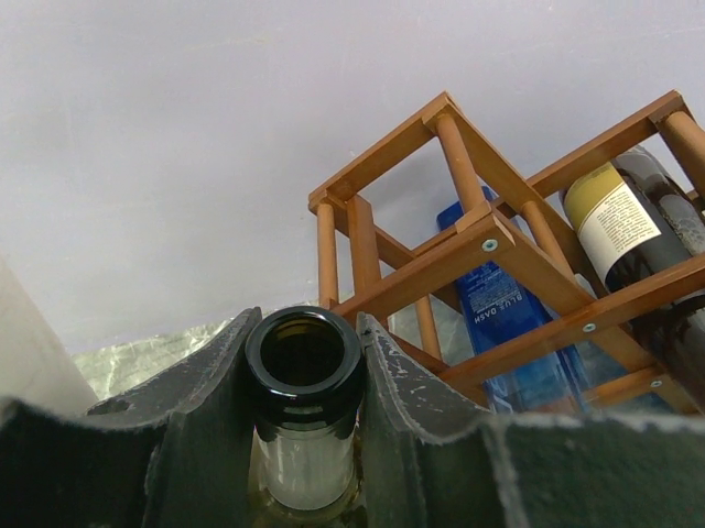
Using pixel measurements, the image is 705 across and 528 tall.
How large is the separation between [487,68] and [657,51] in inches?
6.54

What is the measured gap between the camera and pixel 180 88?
0.318 metres

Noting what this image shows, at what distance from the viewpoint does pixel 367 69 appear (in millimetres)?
351

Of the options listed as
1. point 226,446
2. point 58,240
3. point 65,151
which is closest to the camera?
point 226,446

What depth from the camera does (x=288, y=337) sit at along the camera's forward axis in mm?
128

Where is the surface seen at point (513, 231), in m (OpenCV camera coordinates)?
(0.080, -0.016, 0.240)

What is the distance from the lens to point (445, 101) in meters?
0.301

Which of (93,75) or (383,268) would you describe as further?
(383,268)

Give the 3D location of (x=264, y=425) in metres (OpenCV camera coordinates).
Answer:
(-0.022, 0.041, 0.119)

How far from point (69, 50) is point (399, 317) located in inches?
11.95

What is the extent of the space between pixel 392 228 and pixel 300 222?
0.306ft

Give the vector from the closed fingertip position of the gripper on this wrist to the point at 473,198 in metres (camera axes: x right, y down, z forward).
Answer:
(0.074, -0.052, 0.097)

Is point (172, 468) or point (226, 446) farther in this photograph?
point (226, 446)

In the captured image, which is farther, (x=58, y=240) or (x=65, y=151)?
(x=58, y=240)

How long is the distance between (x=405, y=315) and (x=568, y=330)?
14.2 centimetres

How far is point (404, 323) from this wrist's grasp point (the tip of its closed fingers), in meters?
0.258

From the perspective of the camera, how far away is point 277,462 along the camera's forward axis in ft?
0.434

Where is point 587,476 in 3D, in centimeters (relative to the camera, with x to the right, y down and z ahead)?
(1.6, 1.4, 3.2)

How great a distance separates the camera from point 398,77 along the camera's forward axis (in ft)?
1.193

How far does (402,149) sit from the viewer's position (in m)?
0.330

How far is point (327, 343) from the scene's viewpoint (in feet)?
0.423

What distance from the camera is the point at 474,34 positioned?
0.359 metres

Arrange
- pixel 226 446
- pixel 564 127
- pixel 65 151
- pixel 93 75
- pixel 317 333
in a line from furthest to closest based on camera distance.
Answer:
pixel 564 127
pixel 65 151
pixel 93 75
pixel 317 333
pixel 226 446

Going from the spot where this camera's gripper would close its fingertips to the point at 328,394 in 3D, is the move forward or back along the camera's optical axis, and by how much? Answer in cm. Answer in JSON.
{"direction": "back", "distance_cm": 3.5}

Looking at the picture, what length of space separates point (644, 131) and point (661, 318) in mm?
129

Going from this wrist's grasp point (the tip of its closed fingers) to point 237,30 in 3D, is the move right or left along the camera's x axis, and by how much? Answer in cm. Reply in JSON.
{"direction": "left", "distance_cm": 6.2}

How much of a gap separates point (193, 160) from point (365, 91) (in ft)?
0.461
